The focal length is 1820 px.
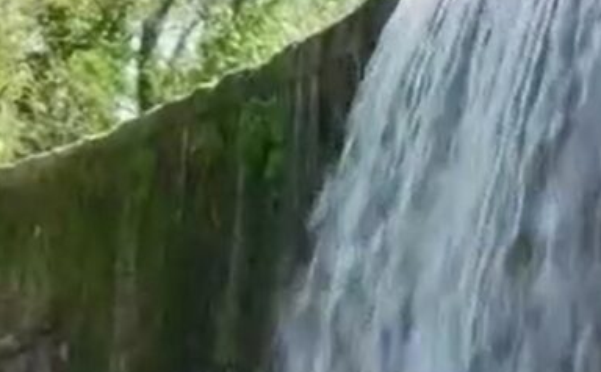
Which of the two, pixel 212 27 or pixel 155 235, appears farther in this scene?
pixel 212 27

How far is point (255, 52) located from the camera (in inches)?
769

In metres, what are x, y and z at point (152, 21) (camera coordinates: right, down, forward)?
(-1.55, -1.74, 19.24)

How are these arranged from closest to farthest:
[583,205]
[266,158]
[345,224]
[583,205]
[345,224]
[266,158]

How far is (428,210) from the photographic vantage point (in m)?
7.00

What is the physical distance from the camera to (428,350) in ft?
21.6

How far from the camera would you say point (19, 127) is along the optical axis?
60.5ft

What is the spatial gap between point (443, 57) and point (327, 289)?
127 centimetres

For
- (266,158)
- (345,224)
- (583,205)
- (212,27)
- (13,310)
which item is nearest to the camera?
(583,205)

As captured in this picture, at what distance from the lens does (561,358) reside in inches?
222

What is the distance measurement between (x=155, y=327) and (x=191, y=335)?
1.24ft

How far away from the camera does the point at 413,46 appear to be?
7742 mm

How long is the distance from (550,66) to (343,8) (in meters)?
13.4

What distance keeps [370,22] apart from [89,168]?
105 inches

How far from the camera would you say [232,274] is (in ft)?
31.2

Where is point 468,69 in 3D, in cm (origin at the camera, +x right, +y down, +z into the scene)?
(65, -45, 705)

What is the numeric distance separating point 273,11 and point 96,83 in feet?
7.41

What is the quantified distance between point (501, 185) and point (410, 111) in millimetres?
1204

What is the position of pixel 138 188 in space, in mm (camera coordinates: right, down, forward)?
(-915, 13, 10393)

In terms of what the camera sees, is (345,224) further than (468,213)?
Yes

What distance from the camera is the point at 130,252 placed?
10378mm

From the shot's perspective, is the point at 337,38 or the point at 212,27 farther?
the point at 212,27

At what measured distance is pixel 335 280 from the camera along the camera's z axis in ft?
25.9
